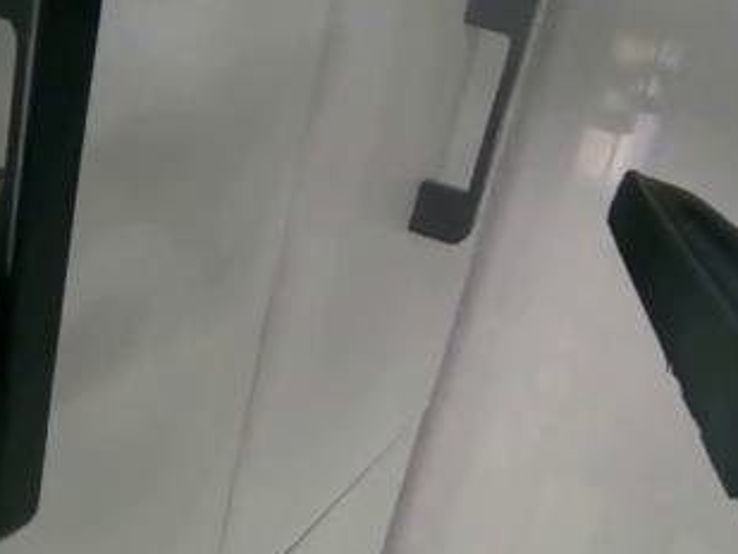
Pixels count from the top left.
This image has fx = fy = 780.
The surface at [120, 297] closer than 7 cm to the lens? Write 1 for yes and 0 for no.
0
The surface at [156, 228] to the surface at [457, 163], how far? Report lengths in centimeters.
about 18.3 cm
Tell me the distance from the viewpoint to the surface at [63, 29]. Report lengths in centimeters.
about 8.5 cm
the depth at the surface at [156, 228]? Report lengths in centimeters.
about 16.0 cm
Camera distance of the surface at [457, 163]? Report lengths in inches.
about 12.6 in
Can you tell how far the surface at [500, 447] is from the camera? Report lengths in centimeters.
about 51.4 cm
